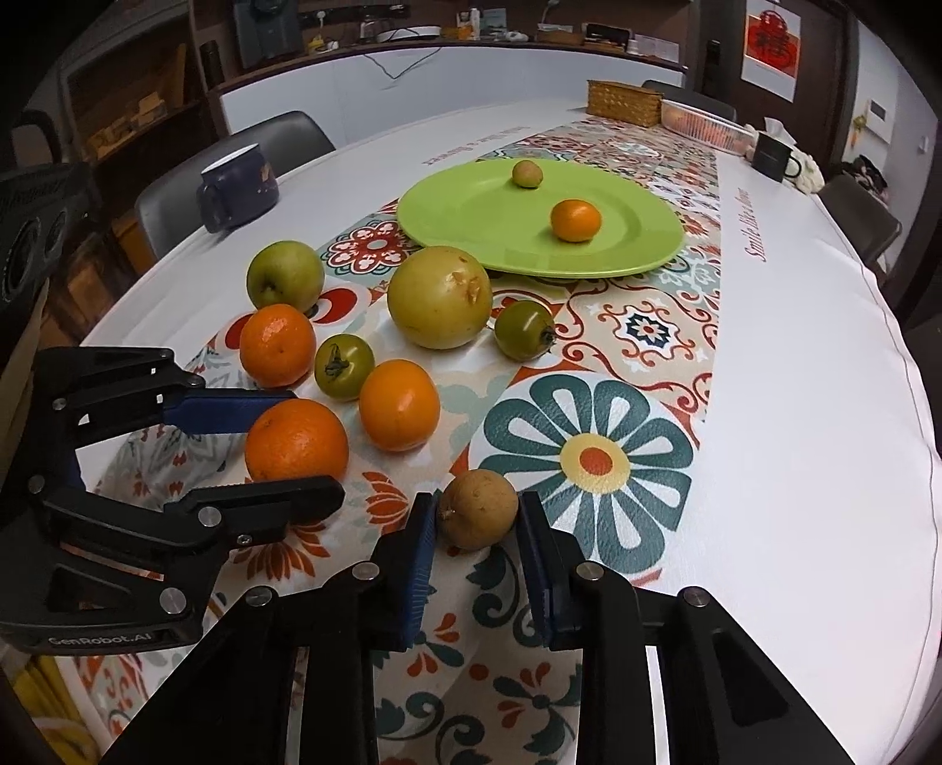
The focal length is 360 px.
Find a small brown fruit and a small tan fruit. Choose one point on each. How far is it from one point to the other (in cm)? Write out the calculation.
Small brown fruit: at (478, 509), depth ≈ 10.3 cm
Small tan fruit: at (526, 174), depth ≈ 26.7 cm
Gap across the image ≈ 23.4 cm
Depth gap = 26.7 - 10.3 = 16.4 cm
Distance = √(gap across the image² + depth gap²) = √(23.4² + 16.4²) = 28.6 cm
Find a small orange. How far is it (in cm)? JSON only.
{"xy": [576, 219], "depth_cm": 20.6}
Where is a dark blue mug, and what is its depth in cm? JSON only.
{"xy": [239, 186], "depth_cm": 28.0}
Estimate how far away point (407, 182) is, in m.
0.33
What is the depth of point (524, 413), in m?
0.15
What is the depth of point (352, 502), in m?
0.14
